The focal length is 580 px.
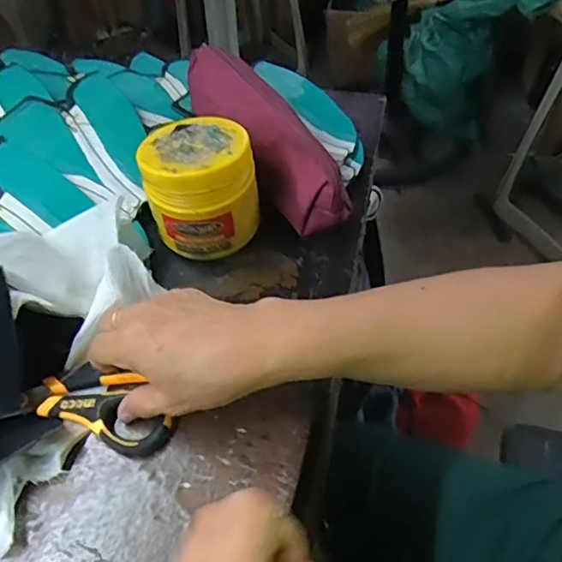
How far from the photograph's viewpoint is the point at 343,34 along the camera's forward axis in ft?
5.83

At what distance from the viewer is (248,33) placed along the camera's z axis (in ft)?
7.15

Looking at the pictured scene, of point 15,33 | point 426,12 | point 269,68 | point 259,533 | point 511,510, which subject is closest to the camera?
point 259,533

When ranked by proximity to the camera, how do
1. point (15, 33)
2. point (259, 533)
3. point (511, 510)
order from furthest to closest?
point (15, 33)
point (511, 510)
point (259, 533)

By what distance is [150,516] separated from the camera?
372 mm

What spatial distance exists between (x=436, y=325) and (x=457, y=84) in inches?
53.69

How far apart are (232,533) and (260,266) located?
0.32 metres

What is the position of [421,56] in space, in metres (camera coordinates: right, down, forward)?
(0.367, -0.587, 1.517)

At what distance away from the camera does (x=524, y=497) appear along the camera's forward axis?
503 millimetres

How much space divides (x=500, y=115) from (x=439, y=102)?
0.21 meters

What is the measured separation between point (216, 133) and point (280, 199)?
89 mm

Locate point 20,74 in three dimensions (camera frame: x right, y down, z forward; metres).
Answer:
(-0.296, -0.236, 0.659)

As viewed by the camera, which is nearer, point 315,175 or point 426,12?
point 315,175

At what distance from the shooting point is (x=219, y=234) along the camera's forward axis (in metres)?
0.49

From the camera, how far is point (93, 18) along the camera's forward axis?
2.28 meters

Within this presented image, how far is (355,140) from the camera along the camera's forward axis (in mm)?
583

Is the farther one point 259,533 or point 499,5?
point 499,5

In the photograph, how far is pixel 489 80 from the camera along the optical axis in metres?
1.58

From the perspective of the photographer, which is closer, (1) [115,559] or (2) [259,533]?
(2) [259,533]

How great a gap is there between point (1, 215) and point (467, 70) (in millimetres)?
1324

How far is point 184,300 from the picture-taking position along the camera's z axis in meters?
0.38

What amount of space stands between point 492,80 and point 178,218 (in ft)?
4.58

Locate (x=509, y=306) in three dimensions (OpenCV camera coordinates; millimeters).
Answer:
(136, 15, 345)
